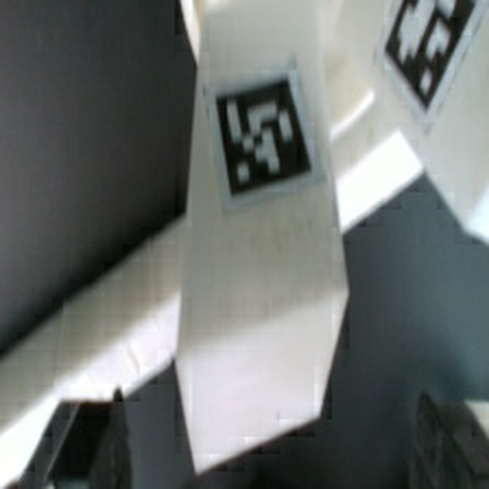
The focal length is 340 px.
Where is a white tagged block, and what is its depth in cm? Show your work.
Position in the image: (265, 287)
Endpoints: (188, 230), (340, 241)
Size in pixels = sqrt((340 - 188)^2 + (241 - 230)^2) = 152 px
Physical size ≈ 3.3 cm
Depth = focal length * physical size / size in pixels = 340 * 3.3 / 152 = 7.4 cm
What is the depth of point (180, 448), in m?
0.257
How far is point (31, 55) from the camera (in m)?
0.139
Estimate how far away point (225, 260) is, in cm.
7.3
